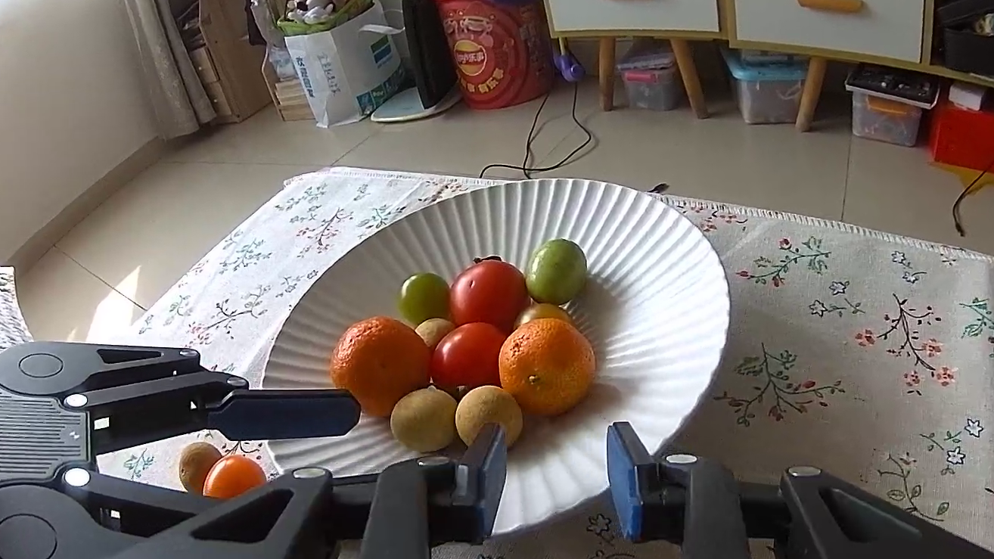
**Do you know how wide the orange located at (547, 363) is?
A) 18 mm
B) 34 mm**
B

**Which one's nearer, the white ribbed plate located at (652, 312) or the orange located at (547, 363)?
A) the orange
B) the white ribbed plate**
A

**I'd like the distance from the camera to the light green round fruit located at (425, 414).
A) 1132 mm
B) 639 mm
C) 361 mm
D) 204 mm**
D

